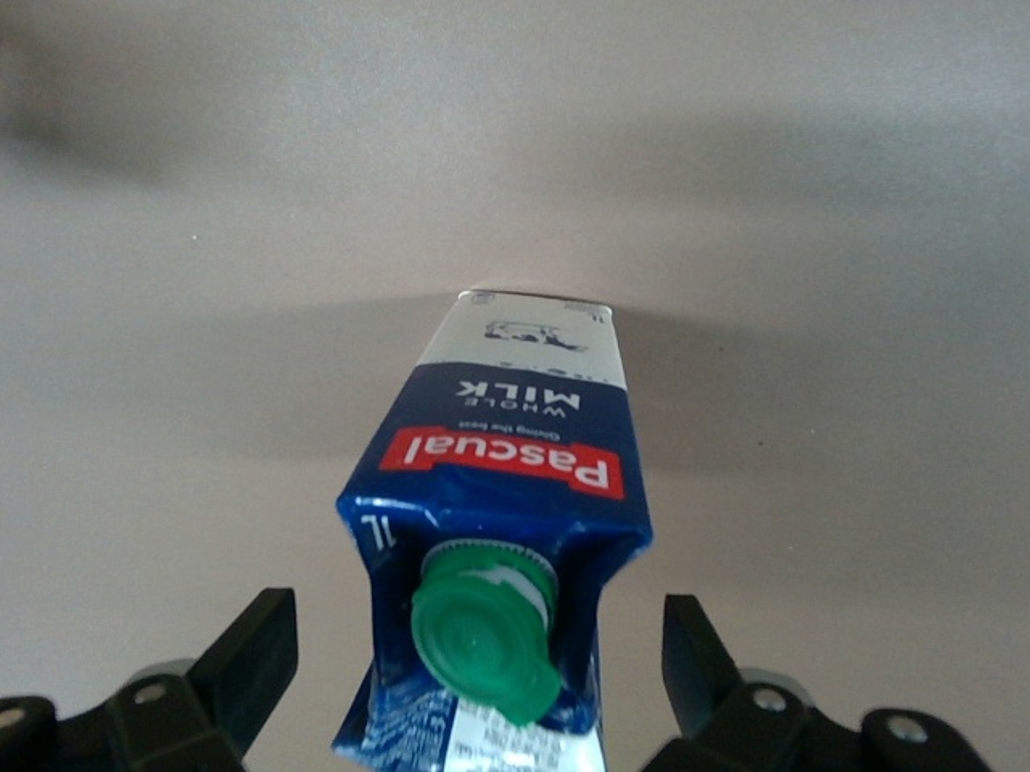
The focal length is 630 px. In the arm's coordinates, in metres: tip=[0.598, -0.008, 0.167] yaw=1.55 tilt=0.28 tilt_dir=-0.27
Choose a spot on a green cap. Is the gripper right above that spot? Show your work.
Green cap: at (485, 599)
Going straight down, the gripper lands at: (480, 628)
Gap right in the image ≈ 0.007 m
Gap up in the image ≈ 0.039 m
Image right, in the arm's axes = (cos(yaw), sin(yaw)) = (cos(1.55), sin(1.55)) = (0.021, 1.000)
Image up, in the arm's axes = (-sin(yaw), cos(yaw)) = (-1.000, 0.021)
Move = gap right * image right + gap up * image up = 0.007 * (0.021, 1.000) + 0.039 * (-1.000, 0.021) = (-0.039, 0.008) m
New position = tip + move = (0.598, -0.008) + (-0.039, 0.008) = (0.559, 0.000) m
Distance to move = sqrt((-0.039)^2 + 0.008^2) = 0.040 m
Lined up (within 0.02 m)? 0.040 >= 0.02, so no
